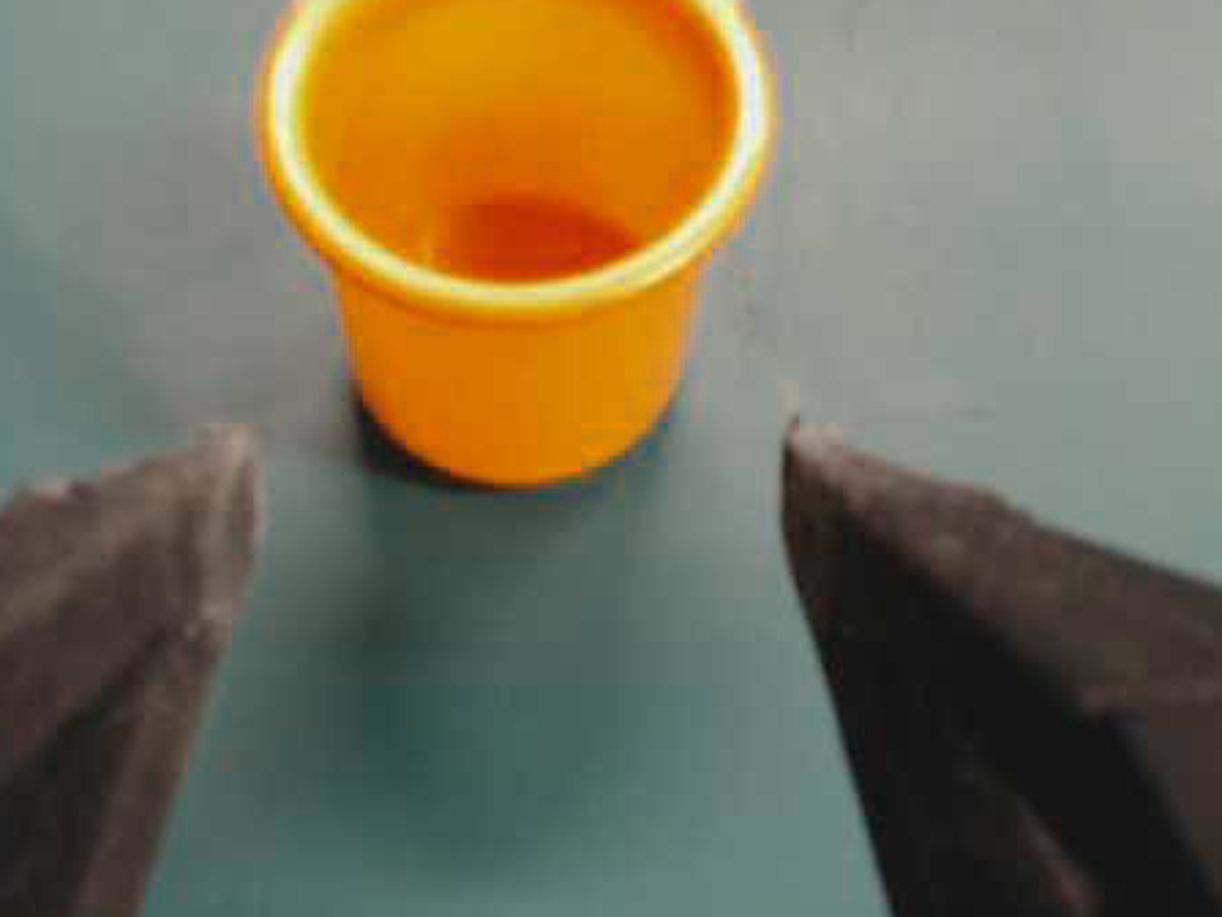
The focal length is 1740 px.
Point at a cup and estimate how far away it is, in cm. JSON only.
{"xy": [516, 110], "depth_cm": 23.0}
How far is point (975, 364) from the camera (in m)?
0.239
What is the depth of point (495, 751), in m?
0.213
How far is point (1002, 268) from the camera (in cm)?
24.7
